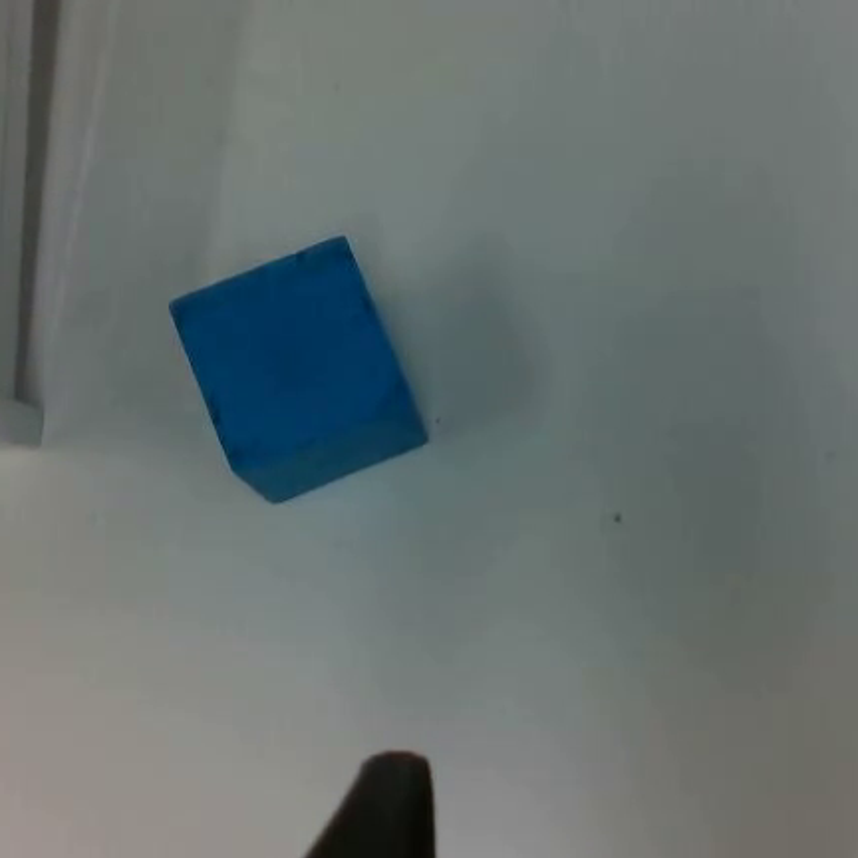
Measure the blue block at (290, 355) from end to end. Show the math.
Physical span: about 6.2 cm
Endpoints: (256, 269), (339, 476)
Span in the image = sqrt((339 - 256)^2 + (476 - 269)^2) = 223 px
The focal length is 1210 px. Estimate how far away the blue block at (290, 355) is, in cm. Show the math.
Distance from the camera = focal length * physical span / span in the image = 1210 * 6.2 / 223 = 33.6 cm
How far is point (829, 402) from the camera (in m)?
0.353
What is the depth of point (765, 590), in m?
0.343
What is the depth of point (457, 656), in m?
0.344
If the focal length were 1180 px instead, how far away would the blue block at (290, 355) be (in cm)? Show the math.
Distance from the camera = focal length * physical span / span in the image = 1180 * 6.2 / 223 = 32.8 cm
